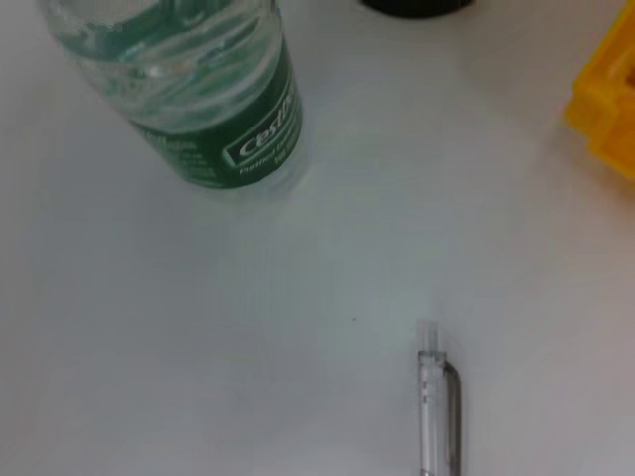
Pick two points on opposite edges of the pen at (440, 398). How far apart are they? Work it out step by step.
Physical span ≈ 1.7 cm
Opposite edges: (418, 399), (462, 398)
Span in the image = sqrt((462 - 418)^2 + (399 - 398)^2) = 44 px
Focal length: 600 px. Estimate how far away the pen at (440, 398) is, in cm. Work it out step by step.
Depth = focal length * physical span / span in the image = 600 * 1.7 / 44 = 23.2 cm
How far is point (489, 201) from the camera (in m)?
0.255
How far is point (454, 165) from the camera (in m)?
0.260
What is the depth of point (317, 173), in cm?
26.4
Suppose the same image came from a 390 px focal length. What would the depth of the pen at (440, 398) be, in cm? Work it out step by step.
Depth = focal length * physical span / span in the image = 390 * 1.7 / 44 = 15.1 cm
